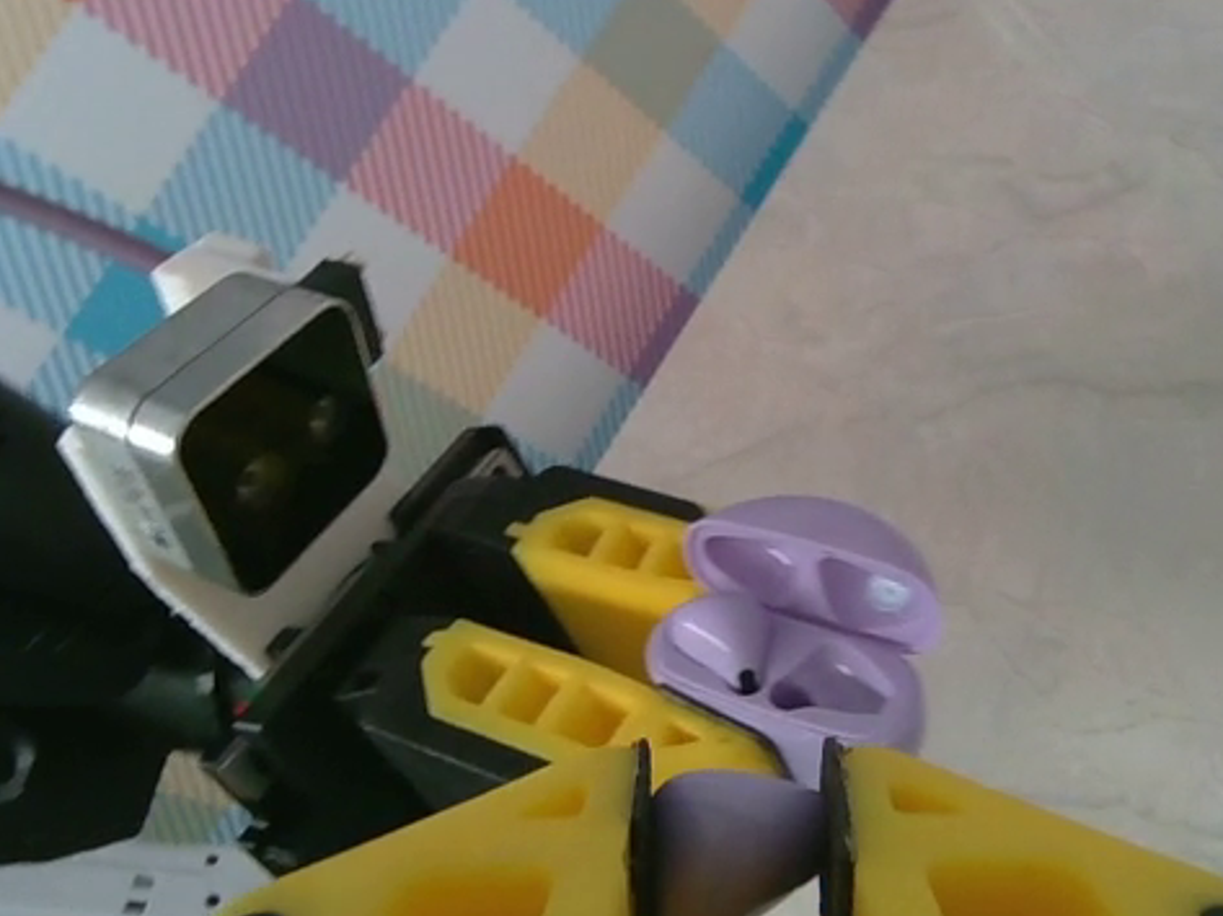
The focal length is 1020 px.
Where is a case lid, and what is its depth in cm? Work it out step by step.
Position in the image: (818, 560)
Edges: (696, 522), (934, 594)
Apparent span = √((934 - 696)² + (594 - 522)²) = 249 px
Actual span ≈ 4.2 cm
Distance from the camera = focal length × actual span / apparent span = 1020 × 4.2 / 249 = 17.2 cm
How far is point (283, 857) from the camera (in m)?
0.189
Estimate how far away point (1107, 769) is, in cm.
38.1
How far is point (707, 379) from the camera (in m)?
0.713
